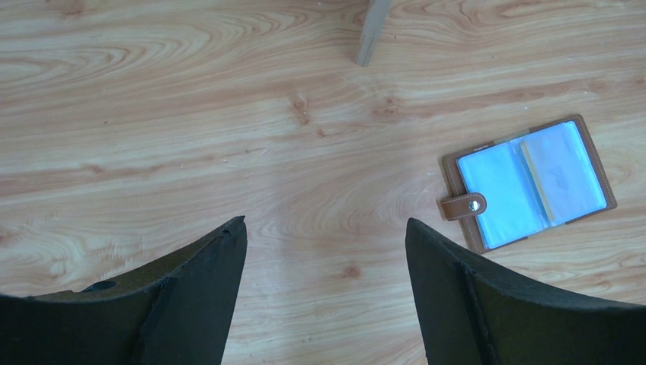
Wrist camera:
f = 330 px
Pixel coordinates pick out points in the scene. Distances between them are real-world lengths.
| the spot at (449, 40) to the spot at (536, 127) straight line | 5.1 inches. |
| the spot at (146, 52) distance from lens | 13.1 inches. |
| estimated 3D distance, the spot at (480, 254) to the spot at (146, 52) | 15.4 inches. |
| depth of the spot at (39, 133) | 12.7 inches. |
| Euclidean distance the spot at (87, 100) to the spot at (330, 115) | 9.6 inches. |
